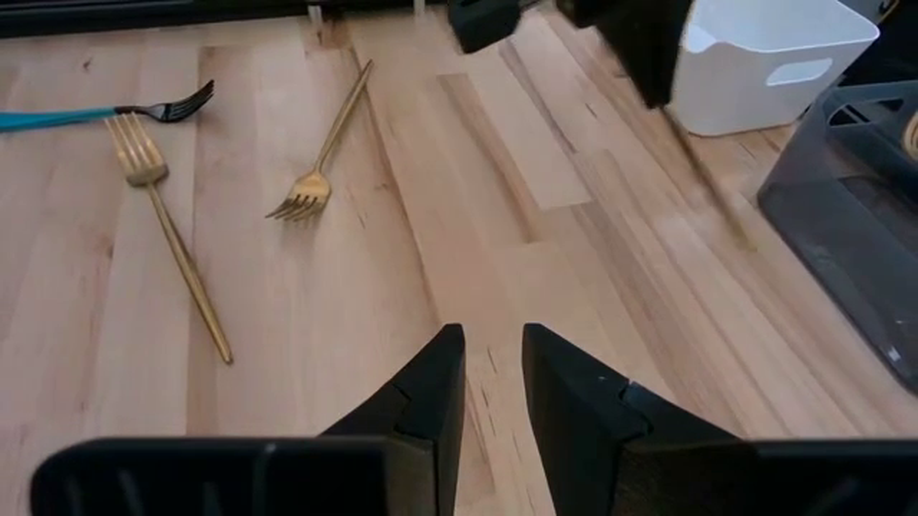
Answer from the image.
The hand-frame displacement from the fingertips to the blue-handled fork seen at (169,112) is 0.23 meters to the left, 0.04 meters up and 0.28 meters forward.
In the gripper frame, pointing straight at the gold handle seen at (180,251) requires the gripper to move down.
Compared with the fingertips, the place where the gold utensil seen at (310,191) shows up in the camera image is higher.
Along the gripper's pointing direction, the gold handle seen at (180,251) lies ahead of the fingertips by 0.17 meters.
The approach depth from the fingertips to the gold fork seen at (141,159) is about 0.23 meters.
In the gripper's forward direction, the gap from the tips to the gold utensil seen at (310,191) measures 0.22 meters.
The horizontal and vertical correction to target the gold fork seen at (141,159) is 0.23 meters to the left and 0.01 meters up.
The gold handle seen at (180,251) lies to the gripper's left.
